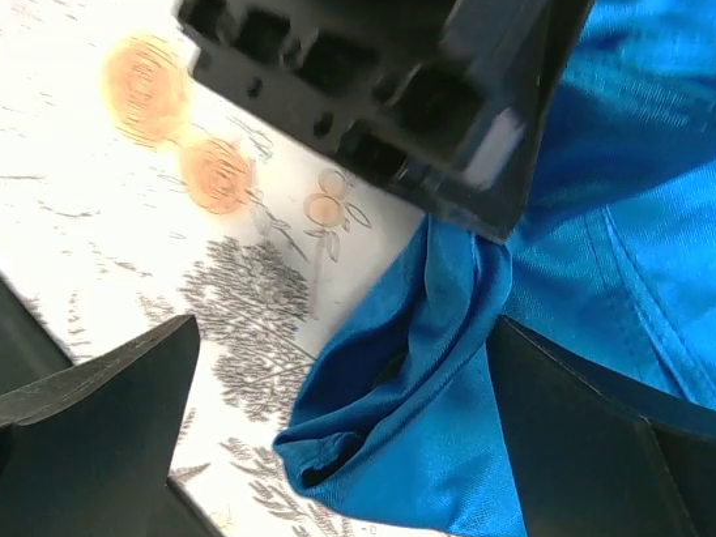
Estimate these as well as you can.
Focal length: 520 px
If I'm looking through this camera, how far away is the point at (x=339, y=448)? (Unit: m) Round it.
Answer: That's 0.16 meters.
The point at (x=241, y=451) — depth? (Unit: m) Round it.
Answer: Approximately 0.22 meters.
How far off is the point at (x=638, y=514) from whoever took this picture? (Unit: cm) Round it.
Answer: Estimated at 7 centimeters.
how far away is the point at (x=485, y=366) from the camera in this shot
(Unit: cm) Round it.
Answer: Somewhere near 17 centimeters.
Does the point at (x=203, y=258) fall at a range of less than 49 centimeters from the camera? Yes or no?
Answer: yes
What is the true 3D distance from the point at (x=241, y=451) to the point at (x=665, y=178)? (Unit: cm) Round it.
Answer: Just about 19 centimeters.
